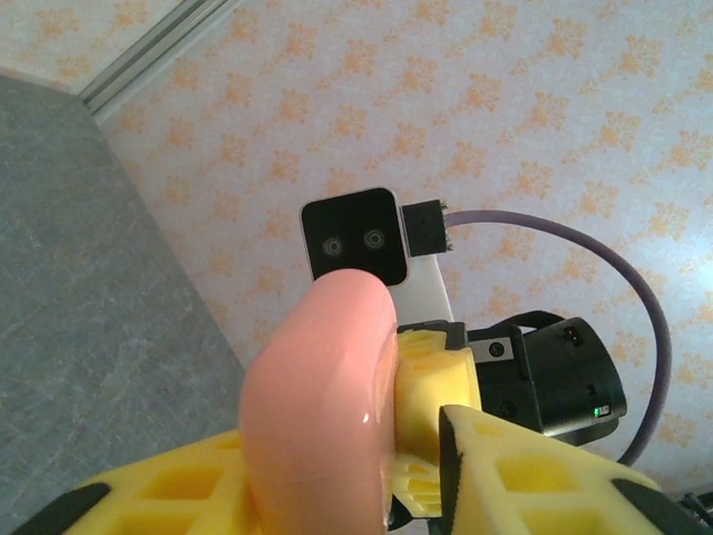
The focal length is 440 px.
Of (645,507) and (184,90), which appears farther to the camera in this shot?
(184,90)

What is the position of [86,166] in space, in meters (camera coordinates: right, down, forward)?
(-0.380, -0.146, 0.623)

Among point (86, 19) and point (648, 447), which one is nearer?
point (86, 19)

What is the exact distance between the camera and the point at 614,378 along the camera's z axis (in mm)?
215

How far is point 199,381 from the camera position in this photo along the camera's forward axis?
0.60 meters

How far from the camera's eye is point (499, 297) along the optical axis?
2.189 feet

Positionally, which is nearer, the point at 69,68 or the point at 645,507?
the point at 645,507

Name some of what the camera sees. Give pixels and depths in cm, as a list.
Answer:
- pink case [323,412]: 6.3 cm

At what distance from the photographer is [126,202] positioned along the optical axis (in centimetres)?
66.1

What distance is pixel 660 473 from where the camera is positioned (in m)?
0.66

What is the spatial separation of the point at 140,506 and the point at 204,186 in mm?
723

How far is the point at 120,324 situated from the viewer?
1.757ft

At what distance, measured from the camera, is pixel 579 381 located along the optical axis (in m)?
0.22

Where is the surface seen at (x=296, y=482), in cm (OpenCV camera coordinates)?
(-0.8, 3.1, 6.2)

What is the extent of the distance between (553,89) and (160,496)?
67.4 centimetres

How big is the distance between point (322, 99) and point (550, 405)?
22.44 inches

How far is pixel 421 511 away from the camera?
0.403ft
